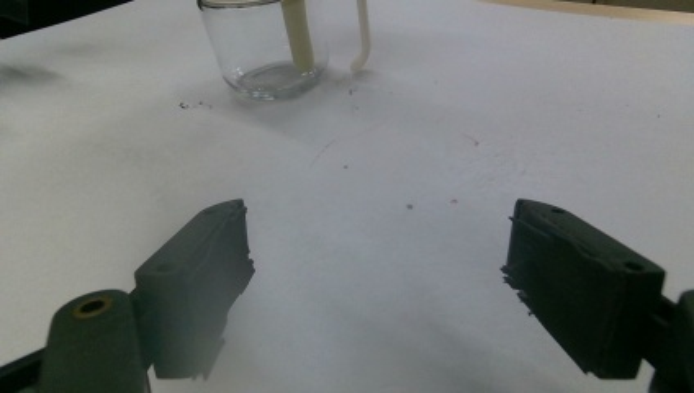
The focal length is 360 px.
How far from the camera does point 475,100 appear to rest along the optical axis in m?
0.24

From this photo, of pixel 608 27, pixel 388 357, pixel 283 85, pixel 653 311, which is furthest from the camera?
pixel 608 27

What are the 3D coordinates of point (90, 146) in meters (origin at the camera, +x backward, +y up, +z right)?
(-0.242, 0.034, -0.175)

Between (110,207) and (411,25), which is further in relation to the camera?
(411,25)

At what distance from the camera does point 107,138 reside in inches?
9.75

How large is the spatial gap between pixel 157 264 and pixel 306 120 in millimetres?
185

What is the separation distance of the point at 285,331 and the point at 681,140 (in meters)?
0.23

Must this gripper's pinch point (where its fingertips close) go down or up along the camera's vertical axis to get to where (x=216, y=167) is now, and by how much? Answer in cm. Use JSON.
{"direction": "up", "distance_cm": 2.3}

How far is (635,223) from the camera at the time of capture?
6.09 inches

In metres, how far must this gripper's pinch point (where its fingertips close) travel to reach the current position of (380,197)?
0.07

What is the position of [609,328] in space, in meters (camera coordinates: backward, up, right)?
(-0.064, -0.024, 0.048)

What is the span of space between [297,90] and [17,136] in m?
0.21

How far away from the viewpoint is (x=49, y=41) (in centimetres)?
41.7

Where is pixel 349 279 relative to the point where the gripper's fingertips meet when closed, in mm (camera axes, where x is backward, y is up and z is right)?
(-35, -28, -8)

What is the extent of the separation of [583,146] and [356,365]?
170 millimetres

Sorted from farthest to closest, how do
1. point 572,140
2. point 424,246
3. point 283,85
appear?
point 283,85 → point 572,140 → point 424,246

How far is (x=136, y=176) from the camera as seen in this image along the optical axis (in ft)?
0.70

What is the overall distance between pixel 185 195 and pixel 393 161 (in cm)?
11.7

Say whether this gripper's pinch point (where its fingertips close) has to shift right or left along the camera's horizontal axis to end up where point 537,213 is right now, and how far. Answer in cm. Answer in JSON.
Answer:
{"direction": "right", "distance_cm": 3.6}

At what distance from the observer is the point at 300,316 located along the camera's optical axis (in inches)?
5.41

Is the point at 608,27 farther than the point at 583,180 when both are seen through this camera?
Yes

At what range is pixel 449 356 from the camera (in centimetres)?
12.2

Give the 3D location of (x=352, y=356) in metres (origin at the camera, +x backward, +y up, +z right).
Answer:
(-0.125, -0.056, 0.002)

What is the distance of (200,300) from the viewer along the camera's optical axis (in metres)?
0.07

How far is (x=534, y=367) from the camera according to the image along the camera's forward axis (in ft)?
0.38

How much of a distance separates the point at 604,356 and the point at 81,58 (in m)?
0.48

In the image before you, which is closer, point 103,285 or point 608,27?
point 103,285
